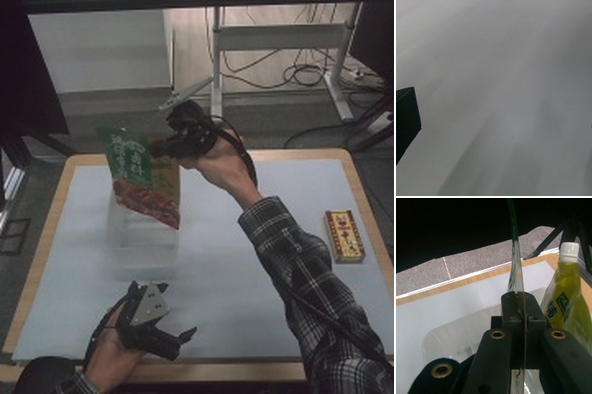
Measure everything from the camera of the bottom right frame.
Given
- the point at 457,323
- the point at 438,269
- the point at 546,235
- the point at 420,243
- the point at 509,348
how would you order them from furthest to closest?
the point at 546,235 → the point at 438,269 → the point at 420,243 → the point at 457,323 → the point at 509,348

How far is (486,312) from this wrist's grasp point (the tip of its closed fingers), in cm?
18.9

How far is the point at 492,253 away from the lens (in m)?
1.516

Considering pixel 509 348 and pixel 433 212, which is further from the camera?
pixel 433 212

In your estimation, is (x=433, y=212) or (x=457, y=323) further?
(x=433, y=212)

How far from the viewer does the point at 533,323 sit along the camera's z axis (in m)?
0.079

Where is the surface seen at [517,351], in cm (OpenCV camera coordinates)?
(1.1, 2.6, 8.2)

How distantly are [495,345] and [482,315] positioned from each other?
236 millimetres

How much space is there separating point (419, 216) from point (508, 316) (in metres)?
1.139

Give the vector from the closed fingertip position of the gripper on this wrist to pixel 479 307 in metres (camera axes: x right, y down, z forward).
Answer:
(-0.046, 0.019, 0.298)

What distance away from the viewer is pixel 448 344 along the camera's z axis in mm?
313

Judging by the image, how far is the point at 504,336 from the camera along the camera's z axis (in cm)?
7.0

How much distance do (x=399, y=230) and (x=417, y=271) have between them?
441 millimetres

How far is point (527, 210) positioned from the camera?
1.278 metres

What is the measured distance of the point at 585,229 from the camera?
1232mm

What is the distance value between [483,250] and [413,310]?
1.208 metres

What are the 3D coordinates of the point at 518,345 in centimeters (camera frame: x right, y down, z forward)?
(1.1, 2.3, 8.2)

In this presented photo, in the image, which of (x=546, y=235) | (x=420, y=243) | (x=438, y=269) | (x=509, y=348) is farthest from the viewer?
(x=546, y=235)

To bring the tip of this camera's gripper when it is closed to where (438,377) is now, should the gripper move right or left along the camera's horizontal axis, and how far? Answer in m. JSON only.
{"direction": "left", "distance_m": 0.030}

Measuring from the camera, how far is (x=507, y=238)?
1400mm

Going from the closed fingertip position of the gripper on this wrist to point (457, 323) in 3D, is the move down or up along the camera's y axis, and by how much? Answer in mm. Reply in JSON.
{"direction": "down", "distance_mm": 38}

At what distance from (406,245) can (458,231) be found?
333mm

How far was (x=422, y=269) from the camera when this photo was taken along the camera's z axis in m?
1.455

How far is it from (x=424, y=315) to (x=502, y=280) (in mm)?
206

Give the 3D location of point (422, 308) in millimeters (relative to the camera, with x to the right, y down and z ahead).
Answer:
(-165, 29, 417)

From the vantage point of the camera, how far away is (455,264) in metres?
1.468

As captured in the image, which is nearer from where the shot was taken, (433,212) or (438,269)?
(433,212)
